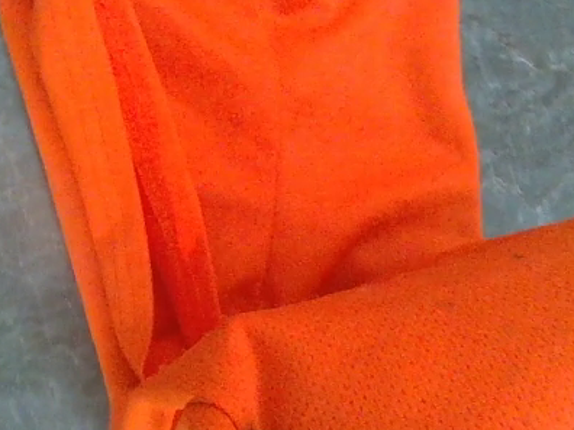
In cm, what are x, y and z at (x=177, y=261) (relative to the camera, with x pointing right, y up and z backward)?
(-3.7, -1.6, -18.9)

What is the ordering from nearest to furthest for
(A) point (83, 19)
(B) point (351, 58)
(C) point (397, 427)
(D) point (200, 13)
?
(C) point (397, 427) → (A) point (83, 19) → (D) point (200, 13) → (B) point (351, 58)

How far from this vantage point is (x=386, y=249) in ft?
0.785

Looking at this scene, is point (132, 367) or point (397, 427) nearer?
point (397, 427)

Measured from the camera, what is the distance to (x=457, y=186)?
0.858 feet

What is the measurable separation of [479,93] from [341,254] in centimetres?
11.9

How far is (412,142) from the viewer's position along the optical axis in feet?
0.832

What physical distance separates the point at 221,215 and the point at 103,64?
67mm

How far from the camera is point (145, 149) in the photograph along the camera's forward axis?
0.614ft

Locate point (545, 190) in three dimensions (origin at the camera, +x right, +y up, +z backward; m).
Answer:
(0.135, 0.012, -0.314)

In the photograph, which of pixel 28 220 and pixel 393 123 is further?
pixel 393 123

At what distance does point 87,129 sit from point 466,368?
12.7cm

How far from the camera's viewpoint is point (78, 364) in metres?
0.194

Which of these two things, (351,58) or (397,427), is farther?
(351,58)

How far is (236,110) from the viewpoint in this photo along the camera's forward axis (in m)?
0.214

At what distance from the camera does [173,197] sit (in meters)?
0.190

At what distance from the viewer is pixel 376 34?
246 mm

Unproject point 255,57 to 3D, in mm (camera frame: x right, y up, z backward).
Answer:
(-12, 59, -218)

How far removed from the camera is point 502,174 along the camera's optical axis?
0.299m

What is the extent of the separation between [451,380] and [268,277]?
109mm

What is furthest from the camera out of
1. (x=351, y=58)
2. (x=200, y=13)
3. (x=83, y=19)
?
(x=351, y=58)
